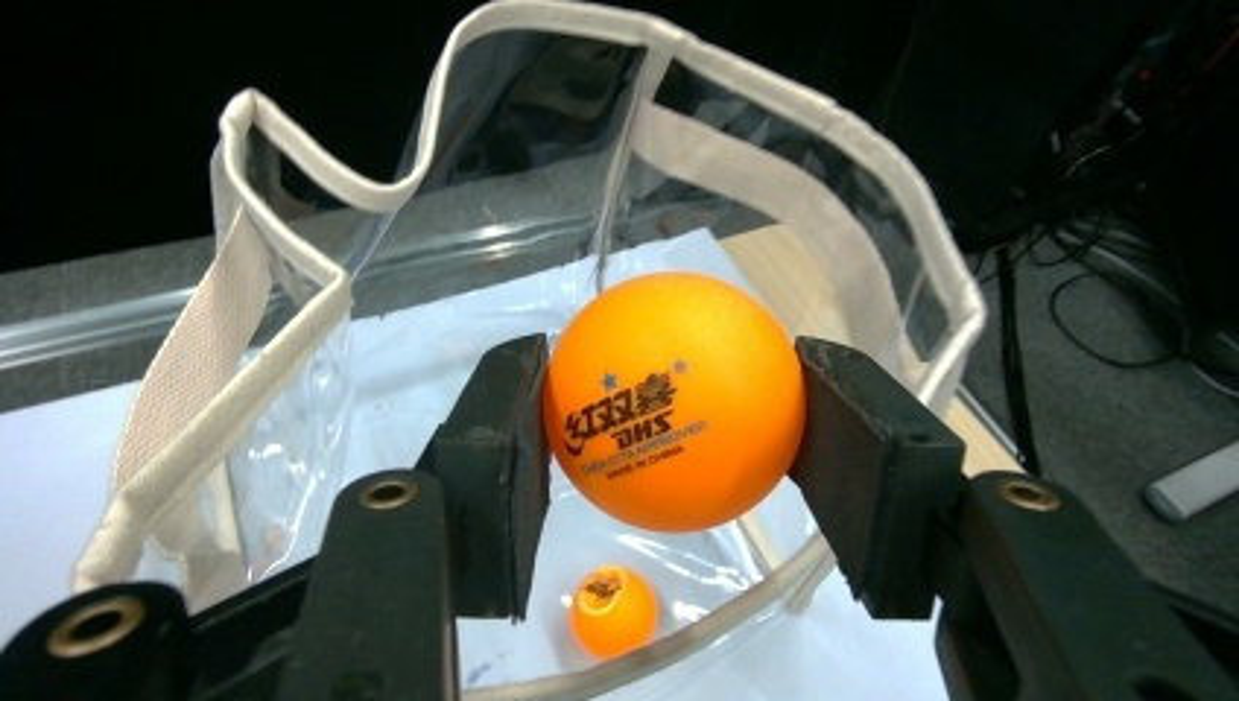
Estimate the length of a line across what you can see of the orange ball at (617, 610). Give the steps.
True size ≈ 3.7 cm
Edge pixels: (571, 610), (656, 610)
Size in pixels = 656 - 571 = 85 px
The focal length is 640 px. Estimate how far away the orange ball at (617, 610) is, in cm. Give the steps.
Distance = focal length * true size / size in pixels = 640 * 3.7 / 85 = 27.9 cm
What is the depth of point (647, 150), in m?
0.28
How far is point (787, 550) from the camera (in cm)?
33.3
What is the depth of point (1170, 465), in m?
1.19
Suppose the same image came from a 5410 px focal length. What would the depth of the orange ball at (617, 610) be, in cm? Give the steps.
Distance = focal length * true size / size in pixels = 5410 * 3.7 / 85 = 235.5 cm
